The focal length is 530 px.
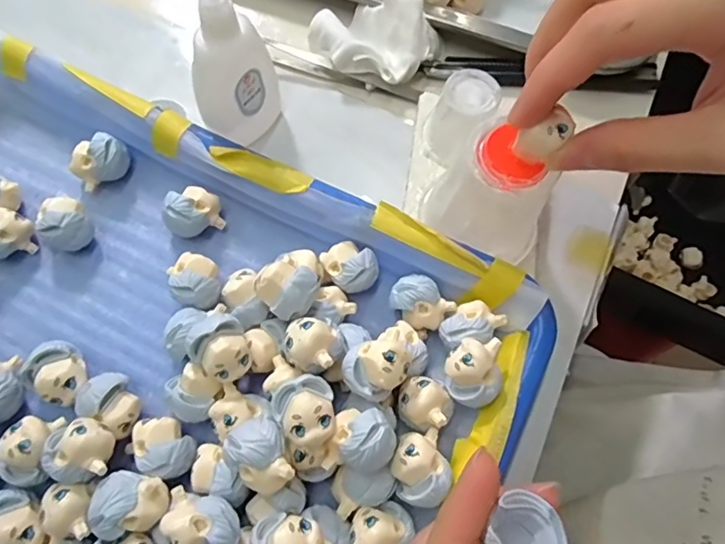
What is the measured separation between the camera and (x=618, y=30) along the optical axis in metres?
0.166

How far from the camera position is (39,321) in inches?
9.66

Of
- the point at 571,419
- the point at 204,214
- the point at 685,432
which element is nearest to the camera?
the point at 204,214

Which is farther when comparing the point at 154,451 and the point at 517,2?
the point at 517,2

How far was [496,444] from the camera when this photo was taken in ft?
0.704

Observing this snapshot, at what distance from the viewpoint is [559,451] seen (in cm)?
32.0

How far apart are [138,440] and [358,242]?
13.0 cm

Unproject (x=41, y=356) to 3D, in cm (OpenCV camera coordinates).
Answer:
(-13.7, 3.6, 22.1)

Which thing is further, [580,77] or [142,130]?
[142,130]

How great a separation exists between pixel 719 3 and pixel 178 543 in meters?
0.242

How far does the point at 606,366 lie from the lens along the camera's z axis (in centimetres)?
38.6

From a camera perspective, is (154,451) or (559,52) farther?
(154,451)

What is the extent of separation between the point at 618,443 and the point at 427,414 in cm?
16.6

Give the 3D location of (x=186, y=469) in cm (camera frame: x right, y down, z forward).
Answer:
(-7.3, 8.2, 21.7)

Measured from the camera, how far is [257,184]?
255 mm

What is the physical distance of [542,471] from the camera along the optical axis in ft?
1.030

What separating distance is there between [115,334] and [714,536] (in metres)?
0.278

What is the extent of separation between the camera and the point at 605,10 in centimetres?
16.6

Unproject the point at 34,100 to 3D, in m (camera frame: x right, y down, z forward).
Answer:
(-0.176, -0.092, 0.278)

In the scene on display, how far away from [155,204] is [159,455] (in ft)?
0.424

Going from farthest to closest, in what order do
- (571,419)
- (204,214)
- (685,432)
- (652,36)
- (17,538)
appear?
(571,419) > (685,432) > (204,214) > (17,538) > (652,36)

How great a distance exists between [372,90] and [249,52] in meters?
0.083

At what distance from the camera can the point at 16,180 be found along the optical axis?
27.5 centimetres
